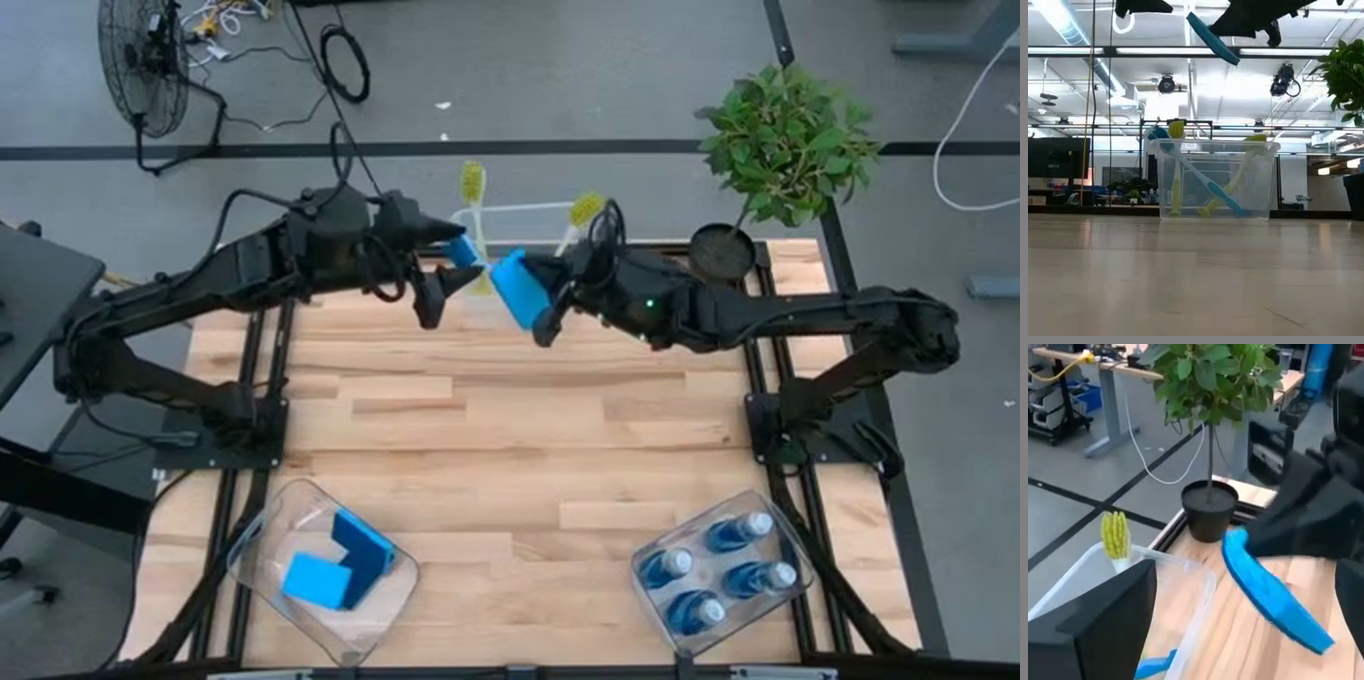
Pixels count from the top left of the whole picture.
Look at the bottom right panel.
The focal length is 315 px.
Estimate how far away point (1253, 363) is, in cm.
46.9
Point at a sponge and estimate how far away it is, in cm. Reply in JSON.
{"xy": [1276, 595], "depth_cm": 15.4}
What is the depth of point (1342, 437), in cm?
21.5
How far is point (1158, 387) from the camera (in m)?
0.53
